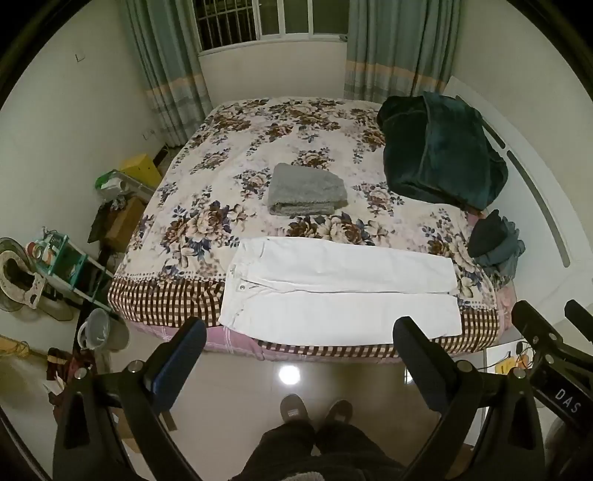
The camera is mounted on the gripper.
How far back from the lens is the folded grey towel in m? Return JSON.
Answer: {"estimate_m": 0.844}
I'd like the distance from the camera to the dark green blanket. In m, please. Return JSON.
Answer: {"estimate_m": 0.769}
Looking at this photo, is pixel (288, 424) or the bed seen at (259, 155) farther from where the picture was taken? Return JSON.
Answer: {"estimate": "bed seen at (259, 155)"}
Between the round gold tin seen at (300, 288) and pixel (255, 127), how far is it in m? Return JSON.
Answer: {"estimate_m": null}
